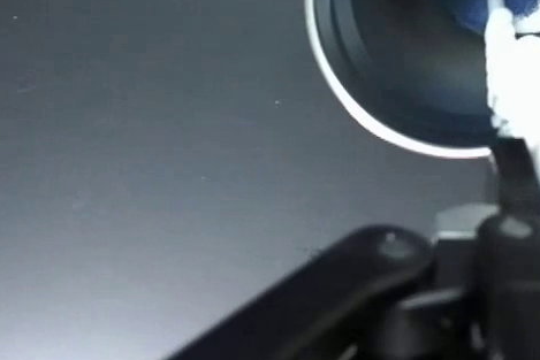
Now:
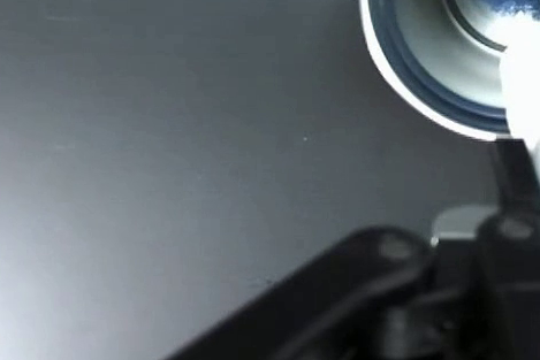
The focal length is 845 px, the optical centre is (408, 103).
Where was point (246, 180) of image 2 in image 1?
[245, 165]
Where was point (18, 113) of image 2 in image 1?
[33, 189]
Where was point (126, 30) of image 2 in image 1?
[86, 74]
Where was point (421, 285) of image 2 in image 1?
on the gripper
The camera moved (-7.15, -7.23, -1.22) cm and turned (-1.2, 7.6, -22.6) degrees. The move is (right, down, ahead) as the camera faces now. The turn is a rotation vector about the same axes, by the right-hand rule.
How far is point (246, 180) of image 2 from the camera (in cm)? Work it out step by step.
Same point in image 1: (245, 165)
Lens distortion: small
With the camera's turn undone = (245, 165) rotated by (1.2, -7.6, 22.6) degrees = (120, 57)
Parallax in x = 120 - 246 = -126 px
Pixels from centre = 120 - 408 = -288 px
Depth = (focal length · move right - pixels from centre · move ahead) / parallax = (845 · (-7.15) - (-288) · (-1.22)) / (-126) = (-6041.75 - 351.36) / (-126) = -6393.11 / (-126) = 50.7 cm
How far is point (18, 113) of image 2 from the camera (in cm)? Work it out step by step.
Same point in image 1: (33, 189)
Lens distortion: small
With the camera's turn undone = (33, 189) rotated by (1.2, -7.6, 22.6) degrees = (-109, -7)
Parallax in x = -109 - 18 = -127 px
Pixels from centre = -109 - 408 = -517 px
Depth = (focal length · move right - pixels from centre · move ahead) / parallax = (845 · (-7.15) - (-517) · (-1.22)) / (-127) = (-6041.75 - 630.74) / (-127) = -6672.49 / (-127) = 52.5 cm
